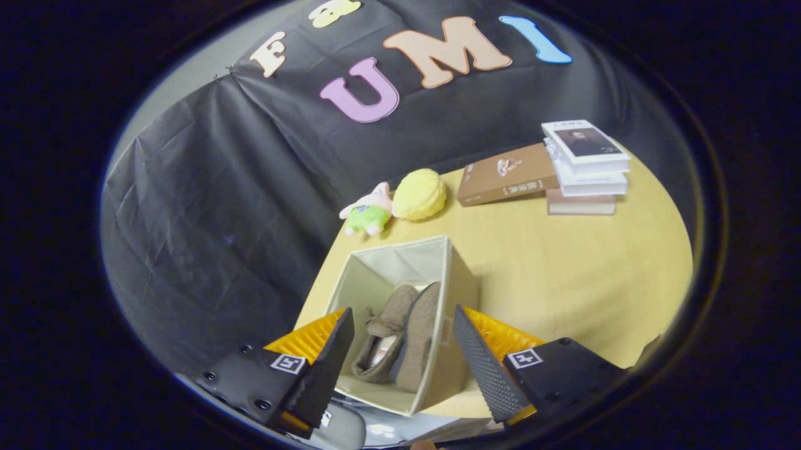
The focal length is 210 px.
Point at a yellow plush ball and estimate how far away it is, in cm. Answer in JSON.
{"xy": [421, 192], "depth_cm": 55.0}
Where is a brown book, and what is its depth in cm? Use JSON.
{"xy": [515, 174], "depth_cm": 44.4}
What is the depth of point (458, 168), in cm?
85.2
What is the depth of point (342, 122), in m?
0.77
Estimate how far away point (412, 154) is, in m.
0.85
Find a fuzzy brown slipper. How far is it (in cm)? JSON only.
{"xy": [385, 325], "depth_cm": 32.0}
